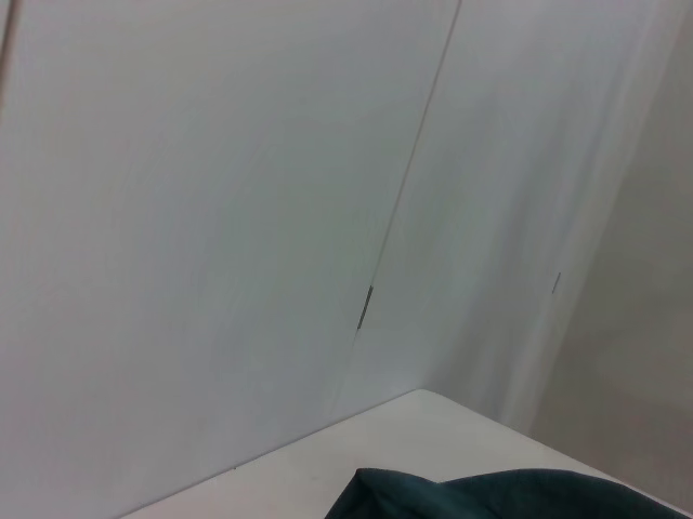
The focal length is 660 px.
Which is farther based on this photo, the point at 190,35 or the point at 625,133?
the point at 625,133

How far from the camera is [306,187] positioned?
452 mm

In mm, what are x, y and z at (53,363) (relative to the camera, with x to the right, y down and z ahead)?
(-140, 50, 326)

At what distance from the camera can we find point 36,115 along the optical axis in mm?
275

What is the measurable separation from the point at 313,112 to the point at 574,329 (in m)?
1.311

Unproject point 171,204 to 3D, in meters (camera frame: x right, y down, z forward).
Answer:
(-0.090, -0.031, 0.353)

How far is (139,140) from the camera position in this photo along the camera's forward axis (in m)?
0.322

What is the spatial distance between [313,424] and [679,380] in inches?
47.12

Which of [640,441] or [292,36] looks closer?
[292,36]

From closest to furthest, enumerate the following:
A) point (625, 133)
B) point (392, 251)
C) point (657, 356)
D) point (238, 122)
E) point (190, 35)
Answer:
point (190, 35) < point (238, 122) < point (392, 251) < point (625, 133) < point (657, 356)

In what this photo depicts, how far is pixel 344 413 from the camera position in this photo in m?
0.646

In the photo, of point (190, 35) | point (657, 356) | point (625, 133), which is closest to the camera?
point (190, 35)

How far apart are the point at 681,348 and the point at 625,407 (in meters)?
0.183

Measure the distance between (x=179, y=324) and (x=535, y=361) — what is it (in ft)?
3.661

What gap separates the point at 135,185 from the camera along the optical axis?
0.329 meters

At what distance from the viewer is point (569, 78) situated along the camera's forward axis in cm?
86.6

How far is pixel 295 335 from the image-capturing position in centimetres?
50.9

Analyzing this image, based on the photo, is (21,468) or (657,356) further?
(657,356)

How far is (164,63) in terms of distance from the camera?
1.045 feet

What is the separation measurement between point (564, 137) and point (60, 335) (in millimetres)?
805

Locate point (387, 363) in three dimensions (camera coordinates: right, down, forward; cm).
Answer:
(5.0, 10.6, 69.1)

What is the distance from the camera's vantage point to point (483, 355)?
3.295 feet

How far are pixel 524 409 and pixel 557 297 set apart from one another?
0.292 m
